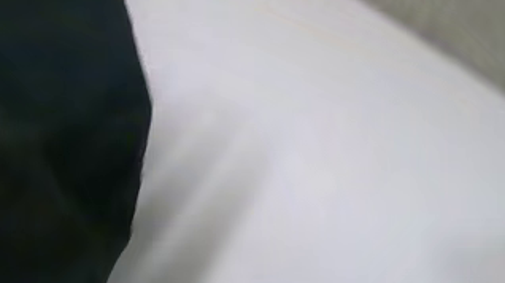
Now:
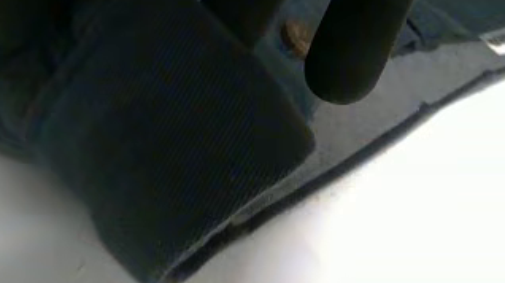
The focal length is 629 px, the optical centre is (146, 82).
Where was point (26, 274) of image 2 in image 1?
out of view
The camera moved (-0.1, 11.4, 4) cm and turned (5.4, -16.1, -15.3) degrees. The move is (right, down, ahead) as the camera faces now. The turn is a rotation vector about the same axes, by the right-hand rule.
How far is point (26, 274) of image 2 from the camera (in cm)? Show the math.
Match in image 1: out of view, so can't triangulate
Depth by eye ~ 20.7 cm
